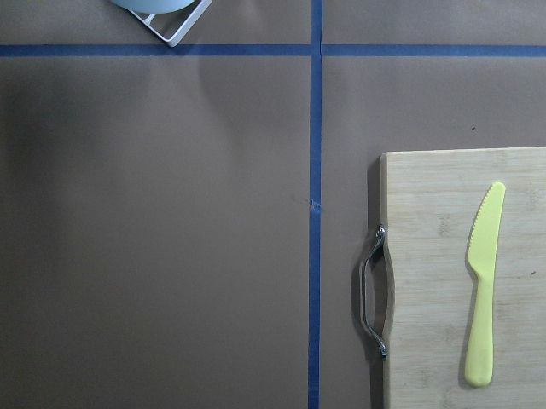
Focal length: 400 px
1. what is distance of the point at (x=36, y=24) to the camera
34.1 cm
2. What is the depth value of the yellow plastic knife at (x=482, y=290)?
33.8 cm
3. Compute the depth of the point at (x=101, y=122) in camera coordinates.
34.4 cm
